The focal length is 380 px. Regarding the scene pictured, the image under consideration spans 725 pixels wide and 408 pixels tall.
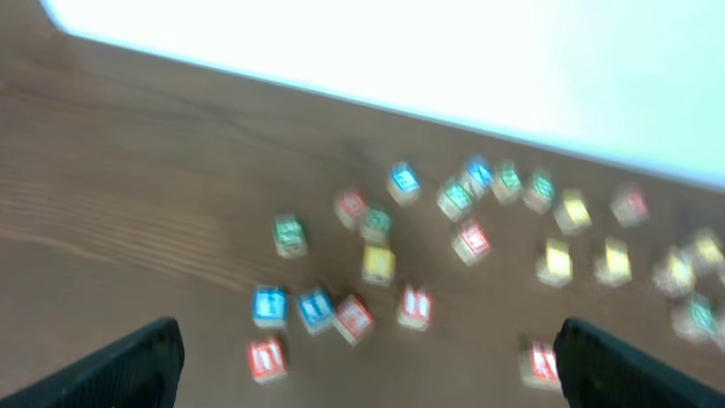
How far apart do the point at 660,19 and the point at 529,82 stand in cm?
16.0

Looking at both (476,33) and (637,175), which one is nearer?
(476,33)

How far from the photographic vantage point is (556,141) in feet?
2.081

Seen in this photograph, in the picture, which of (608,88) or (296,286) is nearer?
(296,286)

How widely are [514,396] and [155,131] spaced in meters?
0.574

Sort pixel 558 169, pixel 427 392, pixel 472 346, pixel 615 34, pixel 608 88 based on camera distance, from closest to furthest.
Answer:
pixel 427 392
pixel 472 346
pixel 615 34
pixel 608 88
pixel 558 169

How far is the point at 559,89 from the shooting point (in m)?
0.554

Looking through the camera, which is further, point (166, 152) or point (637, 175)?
point (637, 175)

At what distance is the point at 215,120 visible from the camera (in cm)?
57.0

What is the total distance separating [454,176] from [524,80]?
0.172m

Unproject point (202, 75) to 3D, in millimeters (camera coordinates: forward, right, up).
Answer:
(618, -259, 207)

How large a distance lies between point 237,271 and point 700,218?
2.312 ft

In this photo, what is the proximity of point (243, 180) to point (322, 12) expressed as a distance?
0.838 ft

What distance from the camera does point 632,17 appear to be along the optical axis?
0.457 meters

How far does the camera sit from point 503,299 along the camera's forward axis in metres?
0.475

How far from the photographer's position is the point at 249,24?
561 millimetres

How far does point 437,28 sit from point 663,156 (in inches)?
17.26

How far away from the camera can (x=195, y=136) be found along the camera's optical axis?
0.549 metres

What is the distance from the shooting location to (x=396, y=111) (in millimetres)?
635

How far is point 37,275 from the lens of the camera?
0.414m

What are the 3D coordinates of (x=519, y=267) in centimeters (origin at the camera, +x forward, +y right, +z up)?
(50.4, 20.9, -8.4)

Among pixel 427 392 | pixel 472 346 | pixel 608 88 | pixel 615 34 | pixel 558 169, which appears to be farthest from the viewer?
pixel 558 169

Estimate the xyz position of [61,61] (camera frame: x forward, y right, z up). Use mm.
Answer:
(593, -469, 222)
